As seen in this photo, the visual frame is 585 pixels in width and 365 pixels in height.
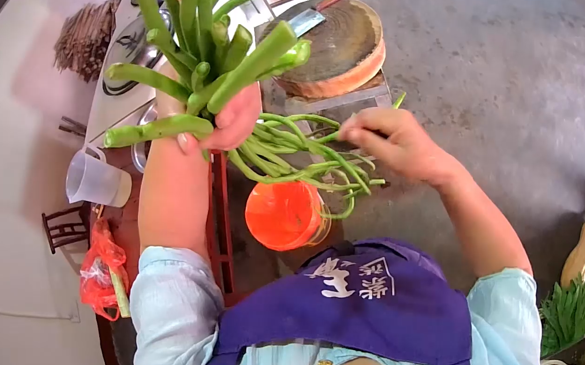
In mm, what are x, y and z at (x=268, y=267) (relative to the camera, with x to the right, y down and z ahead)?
(-135, 458, 1502)

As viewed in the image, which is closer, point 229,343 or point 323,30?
point 229,343

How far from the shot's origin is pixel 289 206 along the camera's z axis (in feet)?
4.18

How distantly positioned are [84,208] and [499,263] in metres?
2.39

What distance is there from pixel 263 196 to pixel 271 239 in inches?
7.57

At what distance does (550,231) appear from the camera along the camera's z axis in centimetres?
95.7

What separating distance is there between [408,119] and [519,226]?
4.019 feet

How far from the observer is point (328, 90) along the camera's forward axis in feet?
2.57

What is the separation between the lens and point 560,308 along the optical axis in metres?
0.67

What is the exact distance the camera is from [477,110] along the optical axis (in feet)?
4.20

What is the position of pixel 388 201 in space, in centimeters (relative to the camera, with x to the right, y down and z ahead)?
(46.9, 9.5, 134.8)

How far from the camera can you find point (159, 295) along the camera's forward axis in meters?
0.25

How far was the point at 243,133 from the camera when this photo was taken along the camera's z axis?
198mm

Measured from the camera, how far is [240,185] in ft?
5.84

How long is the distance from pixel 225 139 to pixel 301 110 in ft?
2.38

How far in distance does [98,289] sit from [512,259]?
4.420 ft

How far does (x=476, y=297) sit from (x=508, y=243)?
0.08 metres

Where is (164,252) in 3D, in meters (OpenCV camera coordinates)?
(-0.145, 0.078, 0.295)

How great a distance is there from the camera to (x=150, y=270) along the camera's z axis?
0.27m
